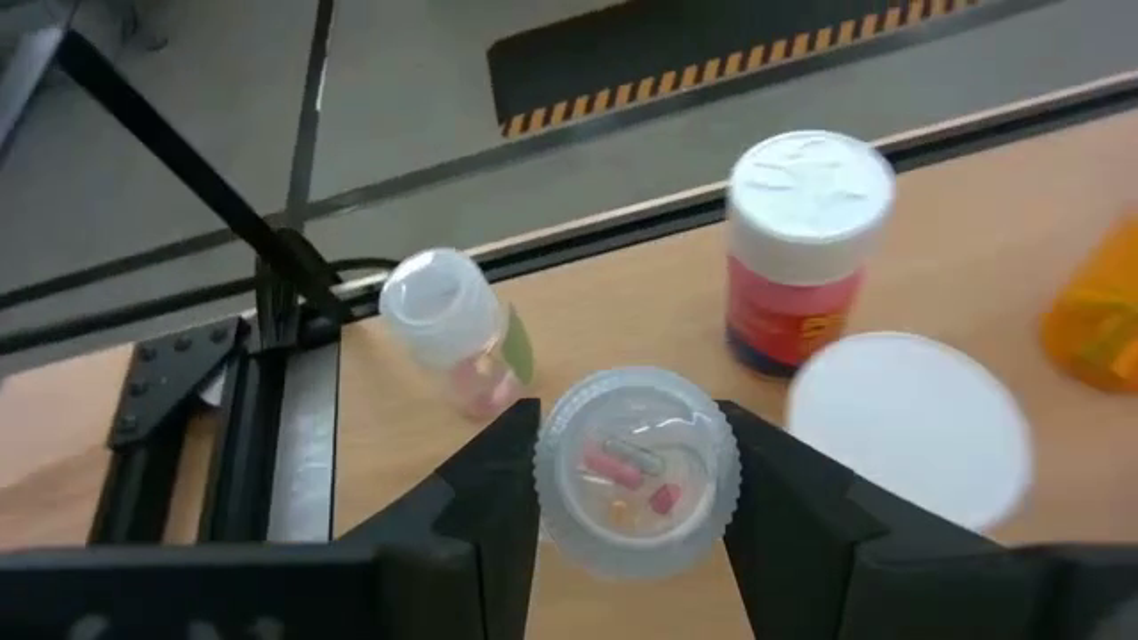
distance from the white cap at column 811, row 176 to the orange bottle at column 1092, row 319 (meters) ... 0.103
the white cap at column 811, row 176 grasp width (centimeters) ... 3.7
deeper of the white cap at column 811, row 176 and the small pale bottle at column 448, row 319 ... small pale bottle
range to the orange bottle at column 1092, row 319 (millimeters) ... 168
